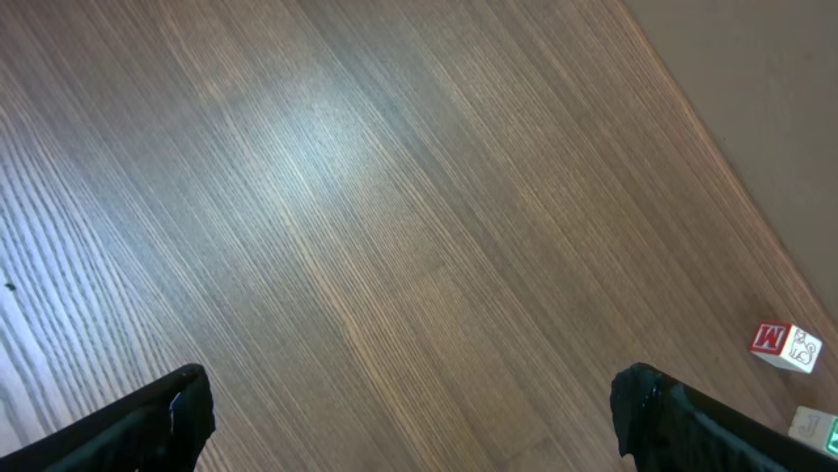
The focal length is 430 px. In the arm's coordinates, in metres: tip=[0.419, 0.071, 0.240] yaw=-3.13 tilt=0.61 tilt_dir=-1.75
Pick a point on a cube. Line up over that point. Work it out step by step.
Cube: pixel (783, 345)
Going straight down, the gripper lands at: (378, 324)
Offset right in the image ≈ 0.333 m
Offset up in the image ≈ -0.017 m
Image right, in the arm's axes = (cos(yaw), sin(yaw)) = (cos(-3.13), sin(-3.13)) = (-1.000, -0.012)
Image up, in the arm's axes = (-sin(yaw), cos(yaw)) = (0.012, -1.000)
Move = offset right · image right + offset up · image up = 0.333 · (-1.000, -0.012) + (-0.017) · (0.012, -1.000) = (-0.333, 0.013) m
Target = tip + move = (0.419, 0.071) + (-0.333, 0.013) = (0.086, 0.084) m
Distance to move = √((-0.333)² + 0.013²) = 0.333 m
Lined up already (within 0.02 m)? 0.333 ≥ 0.02, so no
